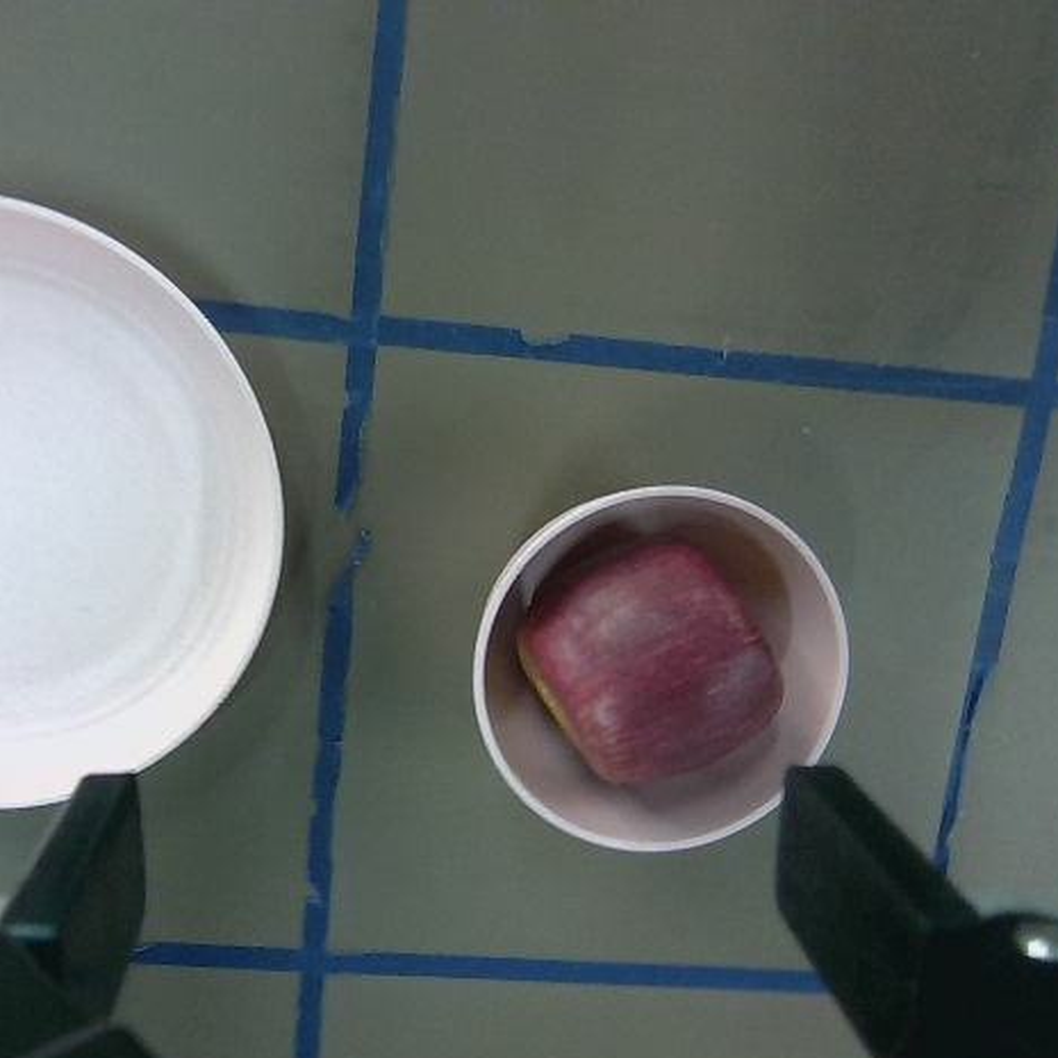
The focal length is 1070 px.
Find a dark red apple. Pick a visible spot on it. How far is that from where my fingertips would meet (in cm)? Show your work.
Where the fingertips would meet: at (456, 800), depth ≈ 15.9 cm
Dark red apple: at (647, 658), depth ≈ 31.7 cm
Forward = object depth - fingertip depth = 31.7 - 15.9 = 15.8 cm
Right of the fingertips ≈ 6.8 cm
Down from the fingertips ≈ -0.4 cm
Straight-line distance = √(forward² + right² + down²) = √(15.8² + 6.8² + (-0.4)²) = 17.2 cm
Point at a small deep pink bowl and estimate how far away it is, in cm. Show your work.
Pixel: (774, 569)
Opposite edges: (660, 488), (660, 849)
Size in pixels = 849 - 488 = 361 px
Actual size ≈ 11.8 cm
Distance from the camera = focal length · actual size / size in pixels = 1070 · 11.8 / 361 = 35.0 cm
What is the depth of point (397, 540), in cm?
37.7
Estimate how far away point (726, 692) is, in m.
0.318
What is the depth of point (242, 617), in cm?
35.7
